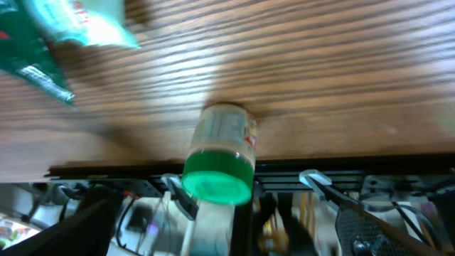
Which way must you shift to be aligned with the packet at pixel (27,62): left or right? Reply in plain English. I'm going with left.
depth from camera for the packet at pixel (27,62)
Reply in plain English. The packet at pixel (27,62) sits about 20.6 centimetres away.
Distance of the green-lidded jar from the gripper fingertips? Reply in plain English. That's about 10.0 centimetres.
